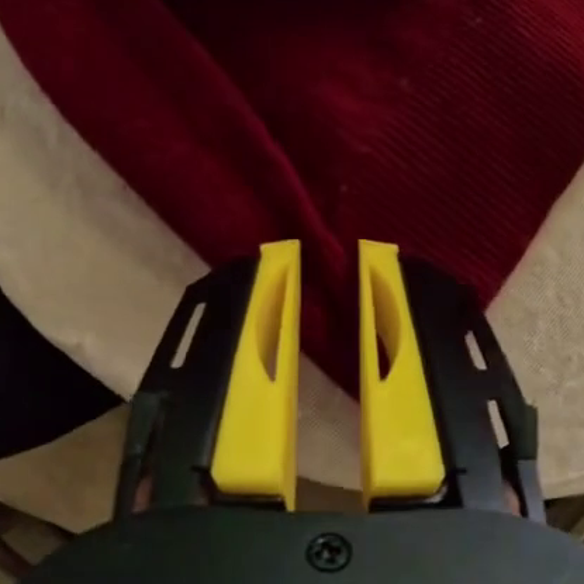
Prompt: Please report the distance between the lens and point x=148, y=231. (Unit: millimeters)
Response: 213

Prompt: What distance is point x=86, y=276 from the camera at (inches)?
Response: 8.8

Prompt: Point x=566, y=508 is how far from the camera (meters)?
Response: 0.770

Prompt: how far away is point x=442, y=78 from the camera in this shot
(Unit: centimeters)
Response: 16.7

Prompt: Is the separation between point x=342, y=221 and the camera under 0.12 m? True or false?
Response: false

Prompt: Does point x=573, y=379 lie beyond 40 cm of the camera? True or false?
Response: false

